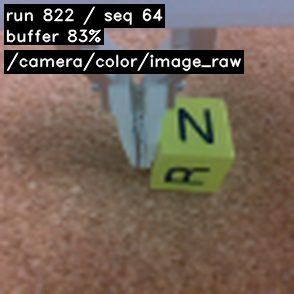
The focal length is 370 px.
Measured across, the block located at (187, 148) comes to 3.6cm.
